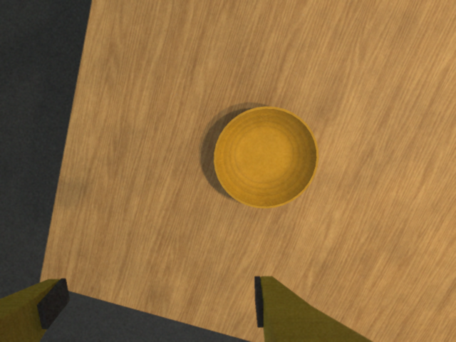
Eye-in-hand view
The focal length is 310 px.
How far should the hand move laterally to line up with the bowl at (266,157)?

Roughly 7.8 cm right for the bowl.

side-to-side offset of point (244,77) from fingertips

Something like 4.5 cm right.

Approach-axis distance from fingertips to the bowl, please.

About 32.1 cm.

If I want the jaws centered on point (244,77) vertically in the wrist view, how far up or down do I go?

Jog 10.0 cm up.

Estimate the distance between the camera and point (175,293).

The depth is 51.8 cm.

